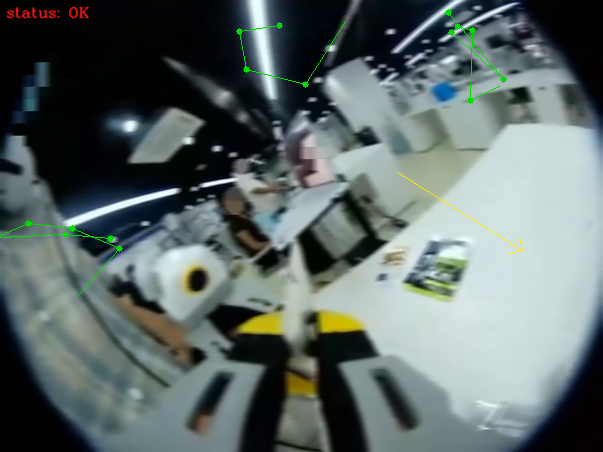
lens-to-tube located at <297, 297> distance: 111 millimetres
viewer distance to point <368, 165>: 1773 millimetres
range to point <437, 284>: 290 millimetres
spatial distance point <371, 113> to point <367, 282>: 4393 millimetres
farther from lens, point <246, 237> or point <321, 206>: Point <246, 237>
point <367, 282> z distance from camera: 437 millimetres
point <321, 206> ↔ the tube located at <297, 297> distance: 433 millimetres
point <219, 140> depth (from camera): 3961 millimetres
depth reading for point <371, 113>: 3684 millimetres
